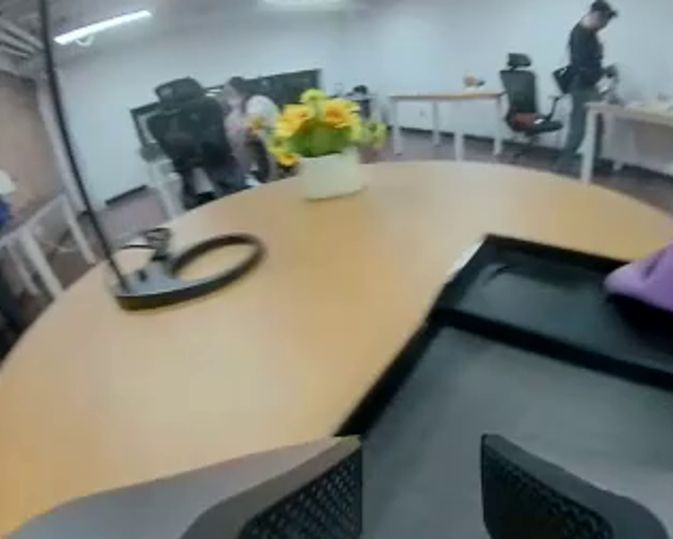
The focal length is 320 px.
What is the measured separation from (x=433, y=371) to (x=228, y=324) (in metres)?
0.204

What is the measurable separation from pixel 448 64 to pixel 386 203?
176.13 inches

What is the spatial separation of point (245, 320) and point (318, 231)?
0.191 m

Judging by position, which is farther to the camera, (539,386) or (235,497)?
(539,386)

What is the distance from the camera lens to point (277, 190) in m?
0.684

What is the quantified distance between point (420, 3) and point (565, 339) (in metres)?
5.284

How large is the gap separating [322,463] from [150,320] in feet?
1.123

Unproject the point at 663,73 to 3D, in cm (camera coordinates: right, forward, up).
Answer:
(287.4, 171.3, 191.5)

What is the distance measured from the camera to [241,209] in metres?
0.623

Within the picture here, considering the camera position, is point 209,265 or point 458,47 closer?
point 209,265

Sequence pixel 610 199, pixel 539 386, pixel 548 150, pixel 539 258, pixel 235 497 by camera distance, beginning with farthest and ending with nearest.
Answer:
pixel 548 150 > pixel 610 199 > pixel 539 258 > pixel 539 386 > pixel 235 497

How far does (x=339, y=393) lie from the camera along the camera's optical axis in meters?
0.221

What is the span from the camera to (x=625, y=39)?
187.7 cm

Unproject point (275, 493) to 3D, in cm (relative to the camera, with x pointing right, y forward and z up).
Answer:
(-1.7, 7.2, -5.4)

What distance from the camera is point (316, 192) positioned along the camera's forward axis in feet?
1.892

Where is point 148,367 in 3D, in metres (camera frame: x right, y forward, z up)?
(-0.181, 0.295, -0.090)

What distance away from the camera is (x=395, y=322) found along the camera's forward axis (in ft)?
0.884

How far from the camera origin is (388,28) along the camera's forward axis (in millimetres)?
4376

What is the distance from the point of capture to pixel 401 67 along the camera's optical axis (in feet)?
14.740

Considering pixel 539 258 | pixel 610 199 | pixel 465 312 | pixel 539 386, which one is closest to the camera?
pixel 539 386

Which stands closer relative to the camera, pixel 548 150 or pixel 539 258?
pixel 539 258

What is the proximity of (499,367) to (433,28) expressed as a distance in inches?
199.01

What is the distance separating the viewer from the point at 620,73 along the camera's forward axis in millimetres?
2070
